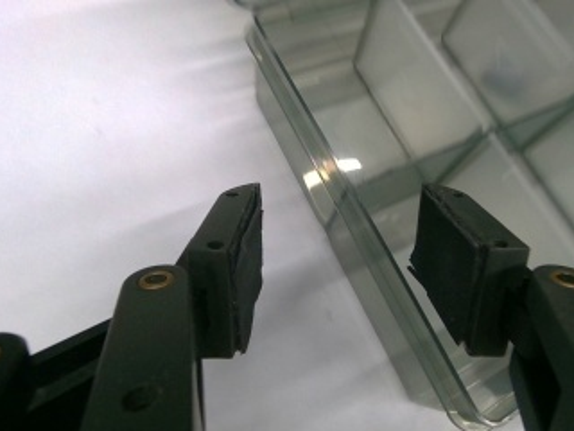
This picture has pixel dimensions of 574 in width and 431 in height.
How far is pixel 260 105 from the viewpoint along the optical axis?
0.15 m

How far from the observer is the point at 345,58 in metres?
0.16

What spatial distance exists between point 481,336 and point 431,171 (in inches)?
2.29

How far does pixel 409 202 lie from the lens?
14.5cm

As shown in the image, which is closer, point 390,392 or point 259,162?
point 390,392

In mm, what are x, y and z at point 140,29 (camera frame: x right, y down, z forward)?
(-60, -76, 164)

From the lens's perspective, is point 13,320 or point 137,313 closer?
point 137,313

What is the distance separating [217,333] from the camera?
78 millimetres

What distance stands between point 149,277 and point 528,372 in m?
0.07

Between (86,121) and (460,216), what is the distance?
5.20 inches

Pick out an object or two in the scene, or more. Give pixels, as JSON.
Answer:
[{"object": "box", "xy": [512, 117]}]

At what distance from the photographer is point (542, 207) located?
15.1 cm

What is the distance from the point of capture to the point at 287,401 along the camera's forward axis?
0.12m

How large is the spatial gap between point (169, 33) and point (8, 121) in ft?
0.23

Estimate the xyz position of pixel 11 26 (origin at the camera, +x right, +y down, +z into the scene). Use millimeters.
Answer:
(-106, -73, 158)

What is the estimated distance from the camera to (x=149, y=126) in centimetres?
14.8

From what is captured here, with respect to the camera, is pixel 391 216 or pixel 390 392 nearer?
pixel 390 392

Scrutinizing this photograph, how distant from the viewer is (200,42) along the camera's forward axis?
16.5 centimetres
